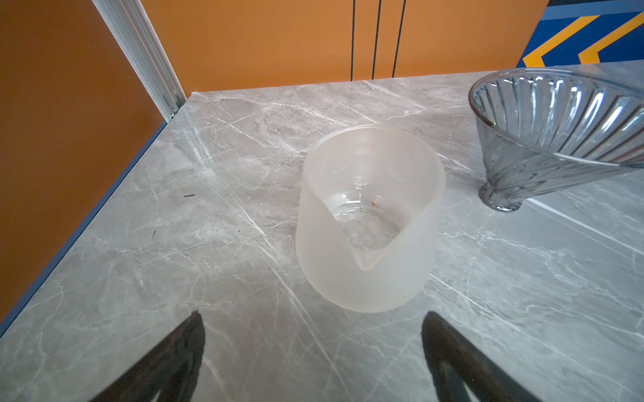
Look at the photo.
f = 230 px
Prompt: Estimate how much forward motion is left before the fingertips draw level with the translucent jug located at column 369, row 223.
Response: ~108 millimetres

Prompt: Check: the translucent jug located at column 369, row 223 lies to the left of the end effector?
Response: No

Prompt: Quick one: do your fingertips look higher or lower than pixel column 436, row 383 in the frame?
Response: Higher

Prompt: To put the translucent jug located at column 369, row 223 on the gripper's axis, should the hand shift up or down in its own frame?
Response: Down

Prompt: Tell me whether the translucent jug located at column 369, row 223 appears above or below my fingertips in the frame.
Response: Above

